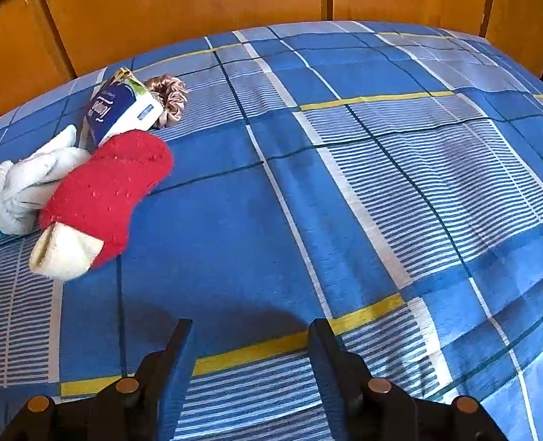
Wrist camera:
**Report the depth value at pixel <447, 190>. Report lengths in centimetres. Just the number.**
17.2

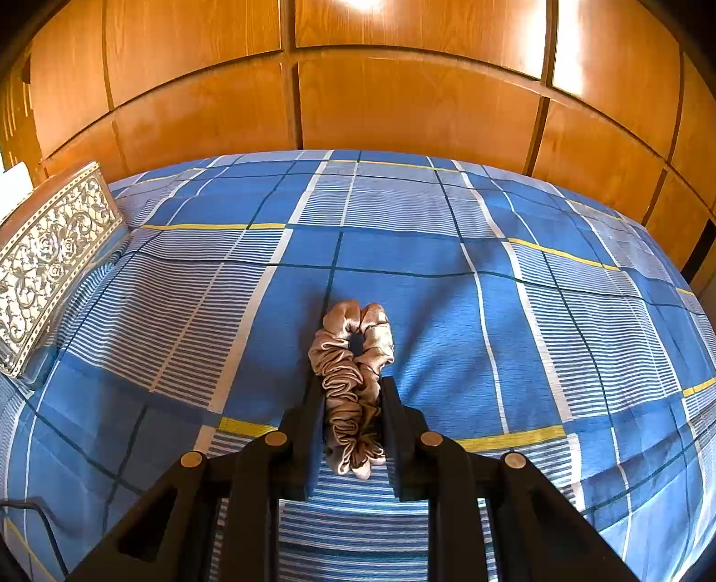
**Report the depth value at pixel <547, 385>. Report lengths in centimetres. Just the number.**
12.0

